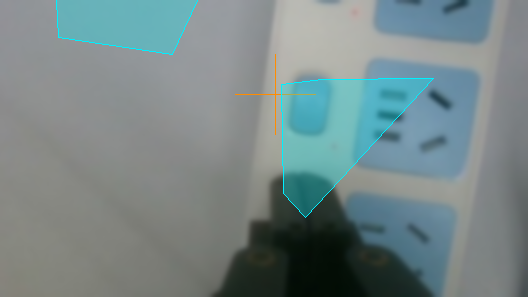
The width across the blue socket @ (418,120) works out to 3 centimetres.
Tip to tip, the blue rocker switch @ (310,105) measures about 2 centimetres.
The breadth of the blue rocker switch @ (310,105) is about 1 centimetre.
